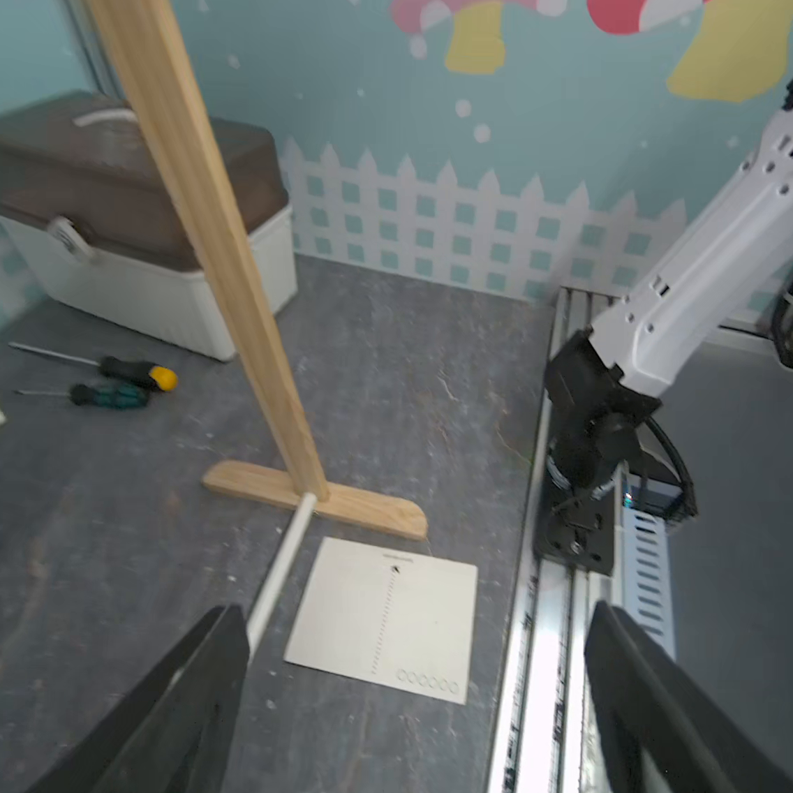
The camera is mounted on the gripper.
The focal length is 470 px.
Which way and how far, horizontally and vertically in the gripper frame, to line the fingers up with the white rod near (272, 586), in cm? 11.2 cm to the left; 22.8 cm down.
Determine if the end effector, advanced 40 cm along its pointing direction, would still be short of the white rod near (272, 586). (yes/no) No.
